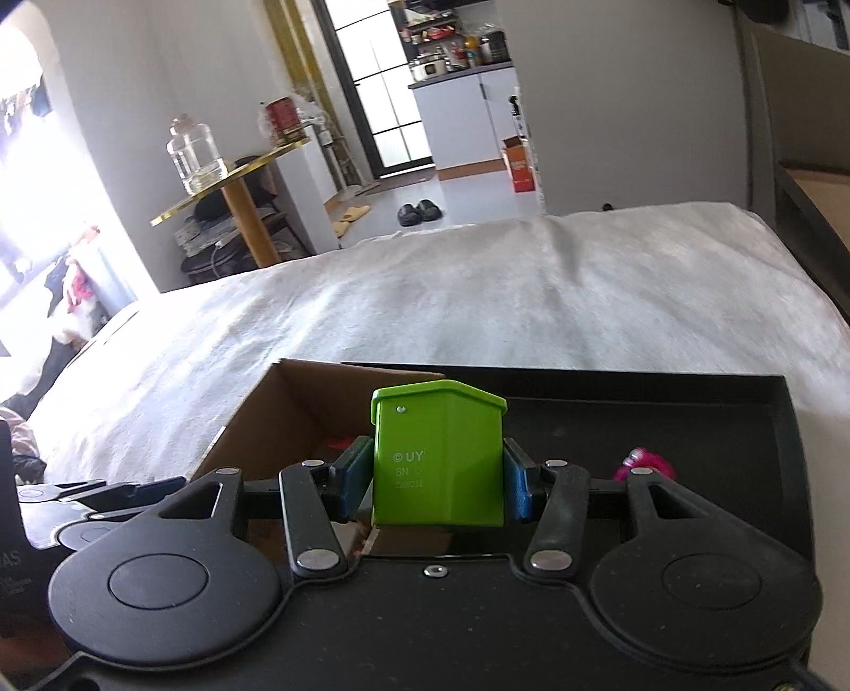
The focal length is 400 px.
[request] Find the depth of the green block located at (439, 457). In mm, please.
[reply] around 111 millimeters
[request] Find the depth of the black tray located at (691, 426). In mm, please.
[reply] around 253 millimeters
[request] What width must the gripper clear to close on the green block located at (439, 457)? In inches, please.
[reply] around 1.6 inches
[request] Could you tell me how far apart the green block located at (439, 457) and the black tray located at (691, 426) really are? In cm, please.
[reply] around 24.2 centimeters
